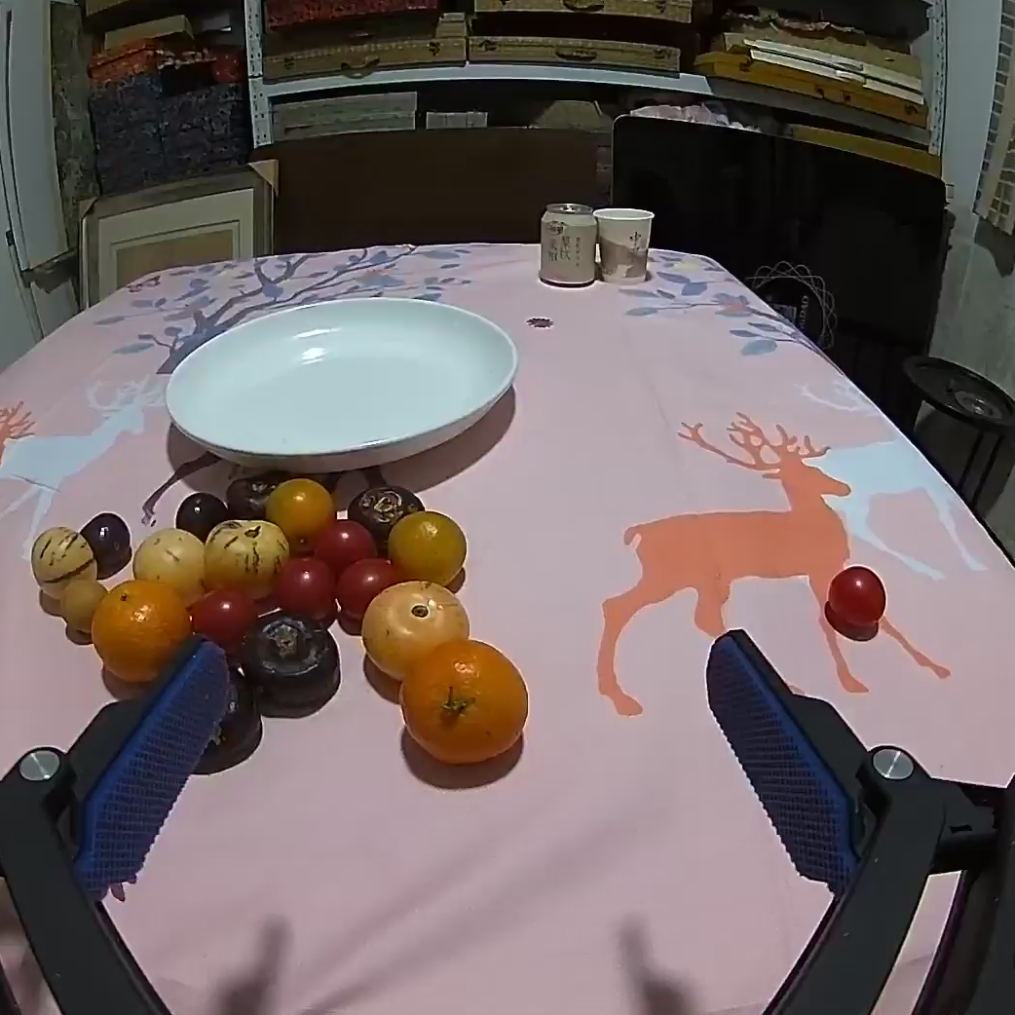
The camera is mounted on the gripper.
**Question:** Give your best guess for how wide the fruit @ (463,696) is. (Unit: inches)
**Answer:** About 1.7 inches.

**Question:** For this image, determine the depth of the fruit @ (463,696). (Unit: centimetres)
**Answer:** About 19.1 centimetres.

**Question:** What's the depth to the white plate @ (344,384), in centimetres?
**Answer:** About 45.2 centimetres.

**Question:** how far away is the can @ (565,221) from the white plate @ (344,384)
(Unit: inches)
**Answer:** About 13.5 inches.

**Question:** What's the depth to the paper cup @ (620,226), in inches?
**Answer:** About 24.9 inches.

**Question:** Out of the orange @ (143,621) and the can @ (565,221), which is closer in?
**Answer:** The orange.

